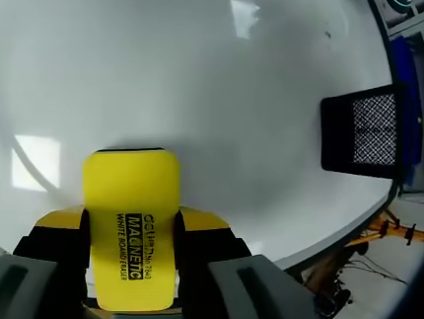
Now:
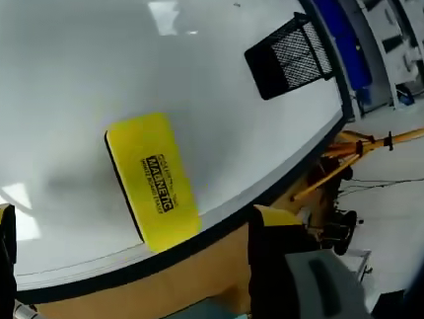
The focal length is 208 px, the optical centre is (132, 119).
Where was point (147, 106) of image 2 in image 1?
[169, 136]
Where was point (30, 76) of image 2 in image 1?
[34, 54]
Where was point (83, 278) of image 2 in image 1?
hidden
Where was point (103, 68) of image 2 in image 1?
[126, 66]
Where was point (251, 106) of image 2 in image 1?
[305, 173]
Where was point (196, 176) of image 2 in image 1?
hidden
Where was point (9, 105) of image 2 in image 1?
[3, 82]
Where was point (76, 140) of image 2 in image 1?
[61, 151]
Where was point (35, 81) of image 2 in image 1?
[37, 61]
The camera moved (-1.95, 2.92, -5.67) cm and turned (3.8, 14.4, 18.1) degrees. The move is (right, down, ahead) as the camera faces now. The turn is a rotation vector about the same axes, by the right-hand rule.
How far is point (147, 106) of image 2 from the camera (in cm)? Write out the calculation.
Same point in image 1: (169, 136)
Lens distortion: small
With the camera's turn undone = (169, 136) rotated by (-3.8, -14.4, -18.1) degrees = (123, 145)
Disparity in y = 145 - 106 = 39 px
Pixels from centre = 145 - 119 = 26 px
Depth = (focal length · move down - pixels from centre · move ahead) / disparity = (208 · 2.92 - 26 · (-5.67)) / 39 = (607.36 - (-147.42)) / 39 = 754.78 / 39 = 19.4 cm
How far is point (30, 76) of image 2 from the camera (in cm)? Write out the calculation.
Same point in image 1: (34, 54)
Lens distortion: too large to triangulate
Depth ≈ 17.1 cm
